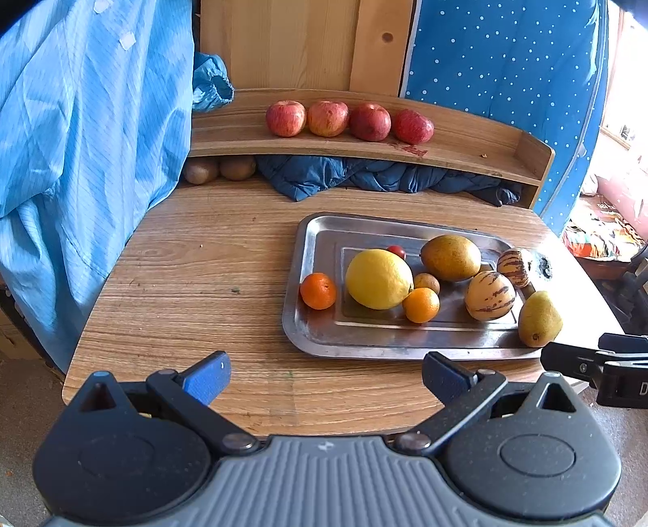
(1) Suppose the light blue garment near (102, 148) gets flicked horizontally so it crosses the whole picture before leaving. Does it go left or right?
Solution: right
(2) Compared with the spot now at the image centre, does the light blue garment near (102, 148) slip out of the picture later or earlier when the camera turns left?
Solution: later
